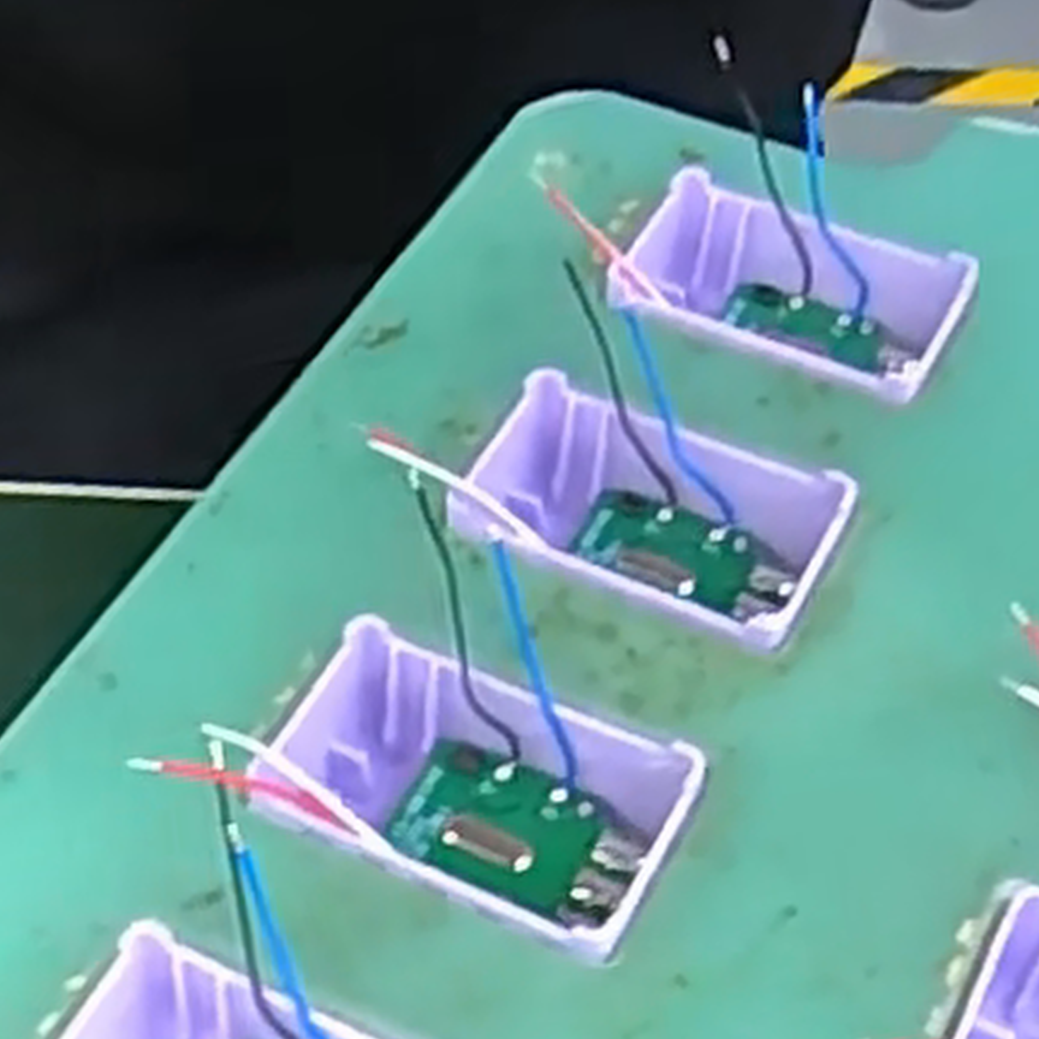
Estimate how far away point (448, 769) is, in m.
0.13
